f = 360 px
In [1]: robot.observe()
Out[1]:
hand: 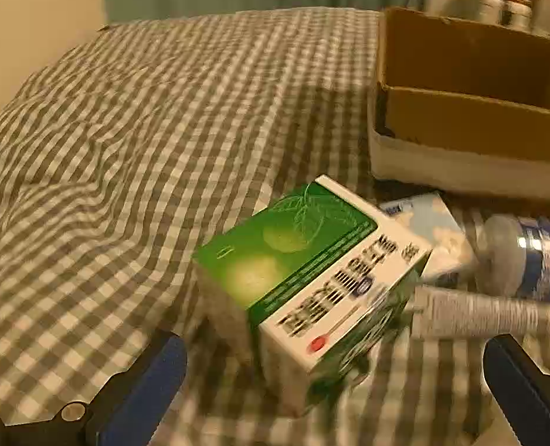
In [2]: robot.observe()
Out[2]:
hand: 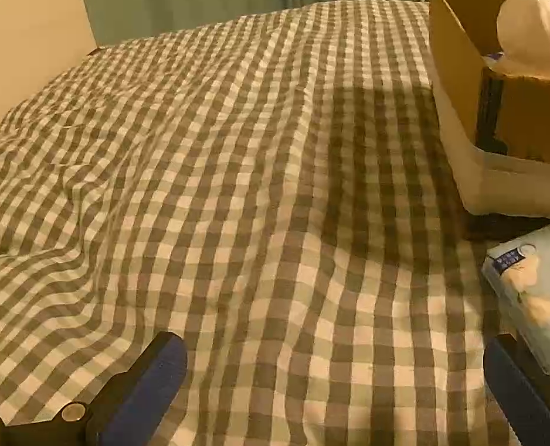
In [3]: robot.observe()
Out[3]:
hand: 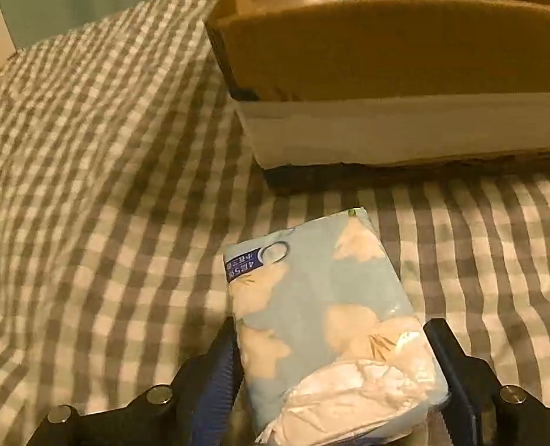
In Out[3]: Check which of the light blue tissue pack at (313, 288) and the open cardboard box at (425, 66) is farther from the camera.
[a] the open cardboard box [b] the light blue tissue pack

a

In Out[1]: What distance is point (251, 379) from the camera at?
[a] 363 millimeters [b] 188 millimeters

b

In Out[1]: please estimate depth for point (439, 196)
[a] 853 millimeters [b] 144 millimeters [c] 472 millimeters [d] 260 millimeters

d

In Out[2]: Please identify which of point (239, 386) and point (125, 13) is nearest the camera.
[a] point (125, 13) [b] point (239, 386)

b

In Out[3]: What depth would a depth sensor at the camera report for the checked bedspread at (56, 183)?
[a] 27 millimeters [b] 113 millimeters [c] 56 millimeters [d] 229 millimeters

d

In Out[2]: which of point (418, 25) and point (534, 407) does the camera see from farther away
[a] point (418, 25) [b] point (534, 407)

a

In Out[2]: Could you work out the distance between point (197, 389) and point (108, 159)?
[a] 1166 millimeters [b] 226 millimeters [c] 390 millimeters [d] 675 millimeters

b

